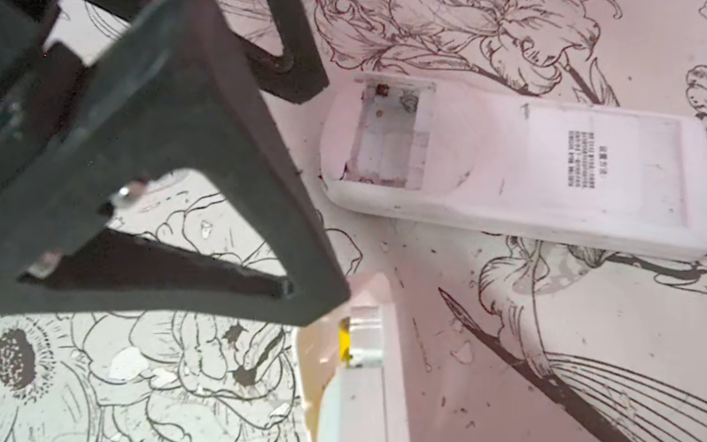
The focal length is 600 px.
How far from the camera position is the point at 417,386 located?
0.206 m

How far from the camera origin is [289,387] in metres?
0.208

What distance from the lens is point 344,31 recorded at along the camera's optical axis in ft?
0.931

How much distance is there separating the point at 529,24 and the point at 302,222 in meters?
0.207

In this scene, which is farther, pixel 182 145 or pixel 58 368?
pixel 58 368

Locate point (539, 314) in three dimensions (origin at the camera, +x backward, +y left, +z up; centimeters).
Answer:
(-21.6, -6.7, -3.2)

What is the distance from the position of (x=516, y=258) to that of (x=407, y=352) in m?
0.054

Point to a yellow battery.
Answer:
(344, 342)

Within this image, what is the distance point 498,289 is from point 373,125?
0.253ft

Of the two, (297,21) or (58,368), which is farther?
(58,368)

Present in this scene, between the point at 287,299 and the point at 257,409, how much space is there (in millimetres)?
88

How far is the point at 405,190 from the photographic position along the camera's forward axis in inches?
8.70

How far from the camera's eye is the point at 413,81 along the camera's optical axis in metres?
0.247

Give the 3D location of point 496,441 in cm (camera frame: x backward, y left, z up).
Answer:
(-19.6, -4.7, -6.8)

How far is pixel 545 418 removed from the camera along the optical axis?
0.651 feet

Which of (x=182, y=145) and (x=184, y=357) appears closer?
(x=182, y=145)

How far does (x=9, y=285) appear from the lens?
0.330ft

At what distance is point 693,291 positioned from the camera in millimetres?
216
